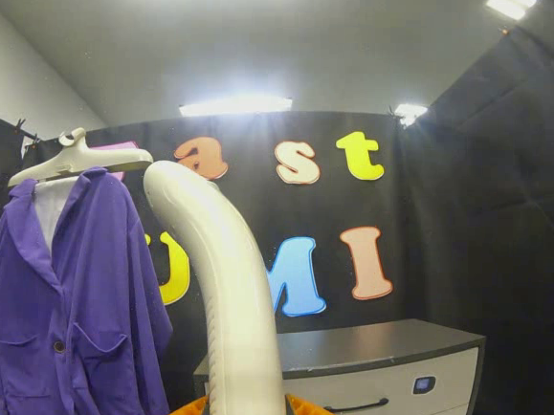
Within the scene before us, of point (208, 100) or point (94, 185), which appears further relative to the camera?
point (208, 100)

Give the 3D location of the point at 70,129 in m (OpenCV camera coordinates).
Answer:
(-1.694, -0.852, 2.179)

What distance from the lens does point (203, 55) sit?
2264 mm

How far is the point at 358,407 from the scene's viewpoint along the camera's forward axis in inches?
14.88

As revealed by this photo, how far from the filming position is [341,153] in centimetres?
125.5

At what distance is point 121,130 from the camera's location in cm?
125.8

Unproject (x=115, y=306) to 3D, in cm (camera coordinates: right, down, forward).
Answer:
(-26.9, 18.1, 44.7)

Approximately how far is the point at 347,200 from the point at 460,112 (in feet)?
1.86

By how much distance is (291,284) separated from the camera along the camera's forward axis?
101.0cm

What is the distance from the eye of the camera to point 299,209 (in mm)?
1132

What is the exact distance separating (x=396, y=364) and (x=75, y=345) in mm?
526

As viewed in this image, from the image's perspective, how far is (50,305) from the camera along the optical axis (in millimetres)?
419

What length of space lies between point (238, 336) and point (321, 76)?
296.2cm

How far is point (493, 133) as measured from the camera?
28.22 inches

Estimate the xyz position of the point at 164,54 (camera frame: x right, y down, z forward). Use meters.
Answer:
(-0.851, -1.479, 2.166)

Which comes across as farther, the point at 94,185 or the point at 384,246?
the point at 384,246

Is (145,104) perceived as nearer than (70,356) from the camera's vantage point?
No

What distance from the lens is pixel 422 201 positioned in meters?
1.10

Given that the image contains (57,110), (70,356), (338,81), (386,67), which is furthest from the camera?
(338,81)

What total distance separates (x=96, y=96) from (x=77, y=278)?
2.82m

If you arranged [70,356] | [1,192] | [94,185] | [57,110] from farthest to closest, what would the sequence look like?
[57,110] > [1,192] > [94,185] > [70,356]

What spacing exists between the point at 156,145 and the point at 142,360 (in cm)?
104.7

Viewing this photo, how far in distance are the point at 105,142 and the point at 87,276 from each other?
0.99 metres
